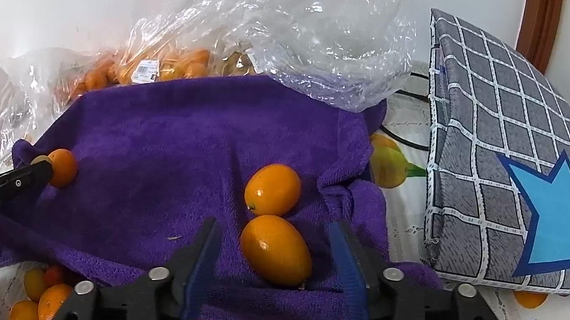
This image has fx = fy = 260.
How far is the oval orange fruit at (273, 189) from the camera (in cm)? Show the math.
Real size ≈ 3.4 cm
Edge pixels: (245, 188), (300, 190)
Size in pixels = √((300 − 245)² + (190 − 188)²) = 55 px
Distance = focal length × real size / size in pixels = 260 × 3.4 / 55 = 16.1 cm
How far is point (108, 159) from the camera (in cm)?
22.1
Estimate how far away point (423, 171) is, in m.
0.193
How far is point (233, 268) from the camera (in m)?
0.140
